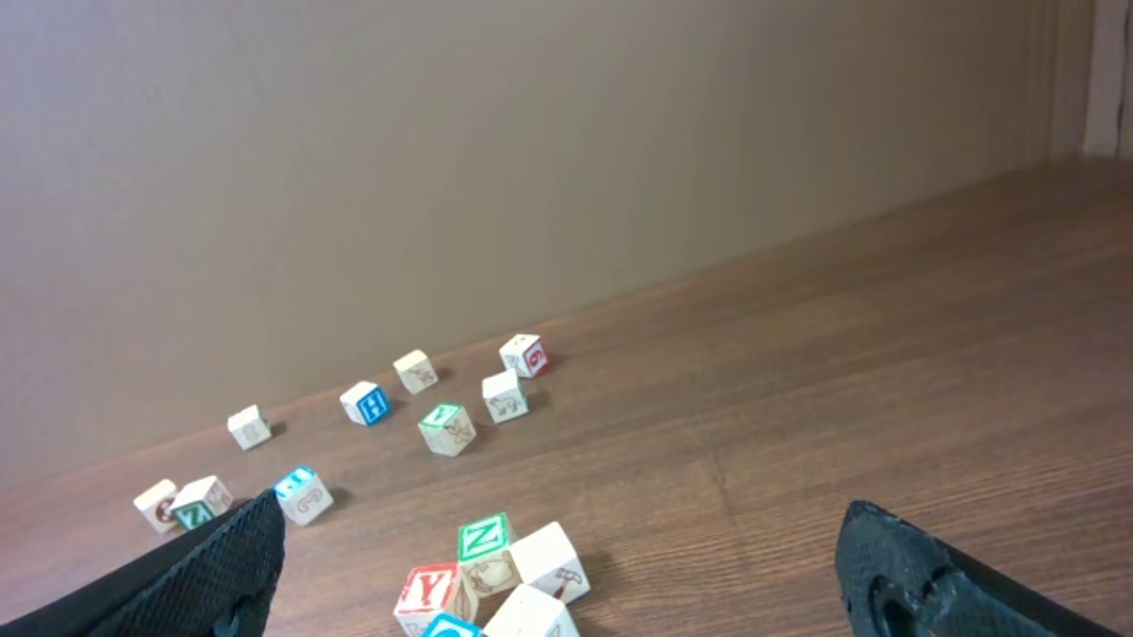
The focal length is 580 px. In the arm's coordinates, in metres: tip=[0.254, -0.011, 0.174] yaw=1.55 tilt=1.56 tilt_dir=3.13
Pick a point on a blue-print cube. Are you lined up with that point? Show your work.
Blue-print cube: pixel (305, 498)
Where the gripper would land if it went straight down: below the picture
Gap right in the picture ≈ -0.264 m
Gap up in the picture ≈ 0.266 m
Picture right, in the arm's axes = (cos(yaw), sin(yaw)) = (cos(1.55), sin(1.55)) = (0.021, 1.000)
Picture up, in the arm's axes = (-sin(yaw), cos(yaw)) = (-1.000, 0.021)
Move = gap right × picture right + gap up × picture up = -0.264 × (0.021, 1.000) + 0.266 × (-1.000, 0.021) = (-0.272, -0.258) m
Target = tip + move = (0.254, -0.011) + (-0.272, -0.258) = (-0.018, -0.269) m
Length of the move = √((-0.272)² + (-0.258)²) = 0.375 m
Lined up (within 0.02 m)? 0.375 ≥ 0.02, so no
